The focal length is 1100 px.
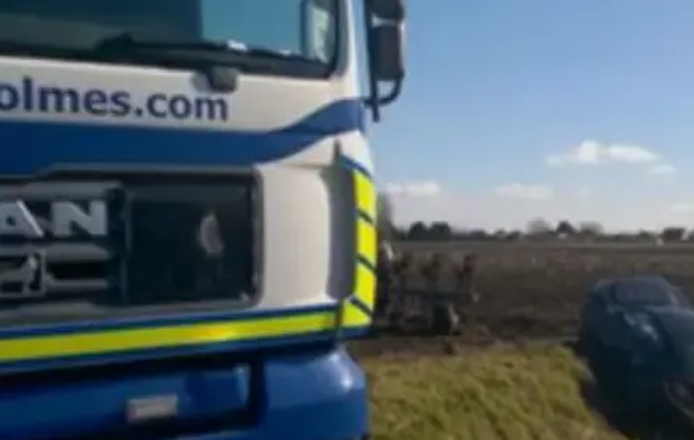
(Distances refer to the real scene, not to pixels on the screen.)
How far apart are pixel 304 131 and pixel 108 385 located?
1.07 meters

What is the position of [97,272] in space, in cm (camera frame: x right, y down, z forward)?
(-74, 16, 327)

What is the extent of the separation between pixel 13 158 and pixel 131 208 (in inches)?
15.9

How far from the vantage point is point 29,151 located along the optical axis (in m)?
3.11

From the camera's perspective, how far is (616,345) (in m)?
13.4

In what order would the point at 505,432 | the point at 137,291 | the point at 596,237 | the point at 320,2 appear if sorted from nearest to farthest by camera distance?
the point at 137,291 → the point at 320,2 → the point at 505,432 → the point at 596,237

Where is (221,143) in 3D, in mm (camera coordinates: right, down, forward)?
(-402, -244, 3521)

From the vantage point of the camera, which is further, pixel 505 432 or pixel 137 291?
pixel 505 432

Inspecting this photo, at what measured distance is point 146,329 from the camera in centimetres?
334

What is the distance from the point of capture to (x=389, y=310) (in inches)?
698

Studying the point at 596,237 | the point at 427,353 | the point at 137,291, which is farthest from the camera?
the point at 596,237

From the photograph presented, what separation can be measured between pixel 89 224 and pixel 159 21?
762 mm

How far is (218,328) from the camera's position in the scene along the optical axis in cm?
348

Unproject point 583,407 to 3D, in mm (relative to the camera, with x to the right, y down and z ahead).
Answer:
(2779, 2199, 13033)

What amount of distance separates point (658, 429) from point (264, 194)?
395 inches

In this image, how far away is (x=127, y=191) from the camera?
332 centimetres

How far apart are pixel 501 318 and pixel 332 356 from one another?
50.1 ft

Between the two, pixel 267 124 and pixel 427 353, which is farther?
pixel 427 353

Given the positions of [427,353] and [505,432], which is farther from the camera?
[427,353]

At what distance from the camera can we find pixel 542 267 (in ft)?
117

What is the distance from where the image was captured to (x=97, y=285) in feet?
10.7

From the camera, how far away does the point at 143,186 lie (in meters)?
3.35

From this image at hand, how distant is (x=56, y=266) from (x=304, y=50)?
1229 mm
